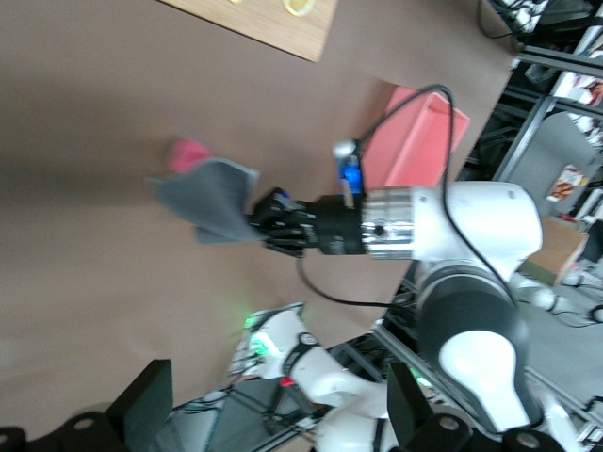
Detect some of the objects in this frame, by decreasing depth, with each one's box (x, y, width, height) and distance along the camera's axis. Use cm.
1. pink object: [363, 87, 106, 102], 105.6 cm
2. pink object: [168, 138, 45, 35], 58.4 cm
3. wooden cutting board: [160, 0, 178, 61], 57.2 cm

